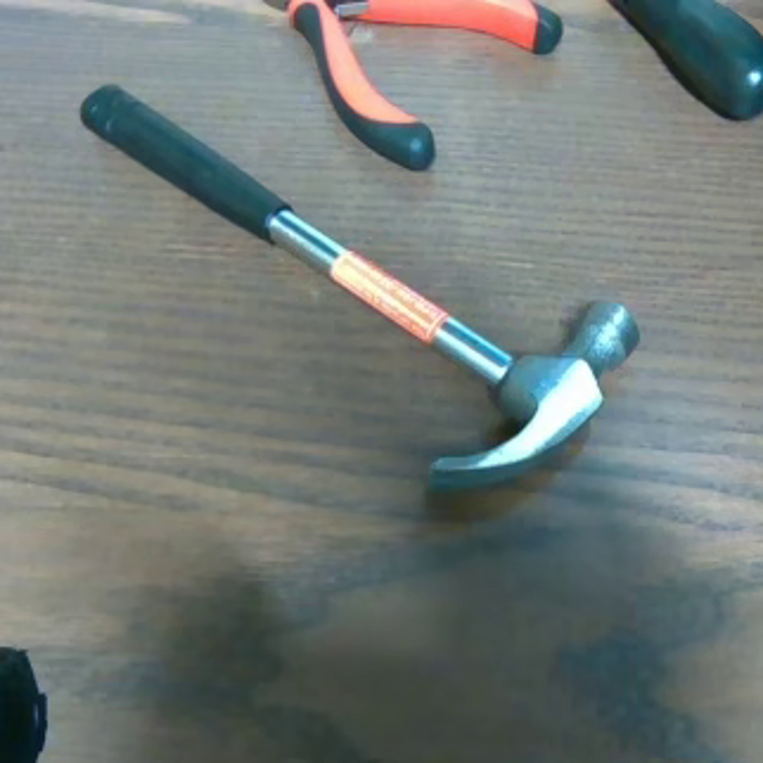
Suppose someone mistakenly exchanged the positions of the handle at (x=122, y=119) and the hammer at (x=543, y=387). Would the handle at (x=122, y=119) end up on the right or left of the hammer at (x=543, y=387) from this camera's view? right
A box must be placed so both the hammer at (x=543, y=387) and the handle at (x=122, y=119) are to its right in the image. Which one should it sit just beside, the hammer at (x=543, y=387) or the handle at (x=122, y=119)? the handle
